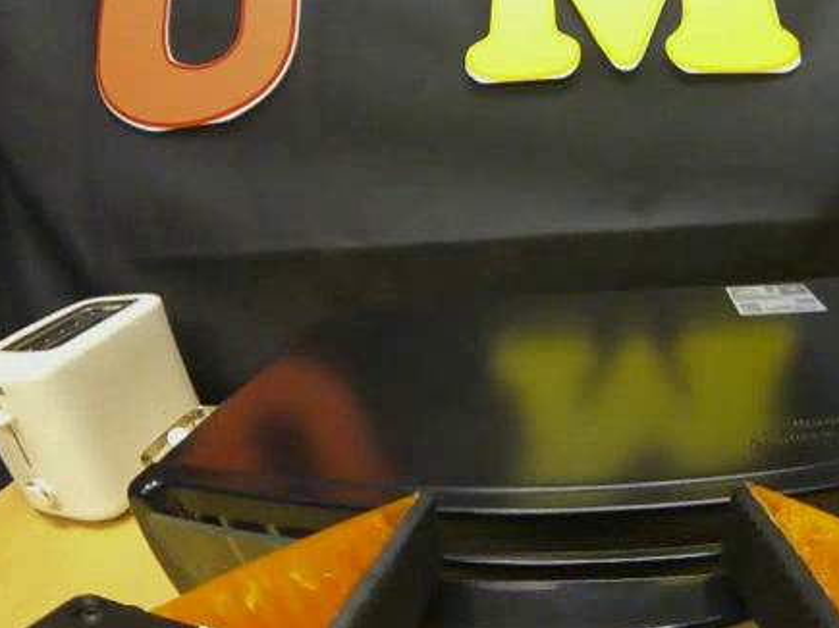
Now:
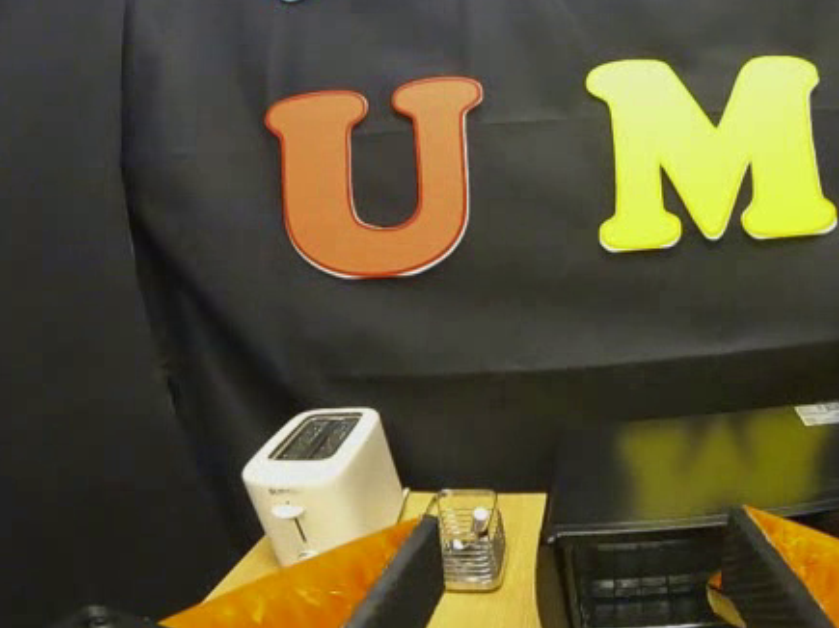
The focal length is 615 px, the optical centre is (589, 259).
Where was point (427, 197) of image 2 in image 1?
[250, 23]
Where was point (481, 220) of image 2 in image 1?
[314, 47]
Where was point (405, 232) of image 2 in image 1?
[222, 67]
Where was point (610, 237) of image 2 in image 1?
[481, 63]
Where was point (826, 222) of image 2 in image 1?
[785, 58]
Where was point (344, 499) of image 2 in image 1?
[62, 400]
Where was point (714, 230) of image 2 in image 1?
[627, 57]
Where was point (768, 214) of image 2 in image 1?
[704, 42]
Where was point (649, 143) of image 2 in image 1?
out of view
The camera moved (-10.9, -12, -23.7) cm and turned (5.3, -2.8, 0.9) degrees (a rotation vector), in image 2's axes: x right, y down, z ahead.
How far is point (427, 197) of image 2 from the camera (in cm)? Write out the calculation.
In image 1: (250, 23)
Lens distortion: too large to triangulate
Depth ≈ 80.1 cm
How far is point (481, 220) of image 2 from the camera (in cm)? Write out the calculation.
In image 1: (314, 47)
Lens distortion: too large to triangulate
Depth ≈ 80.4 cm
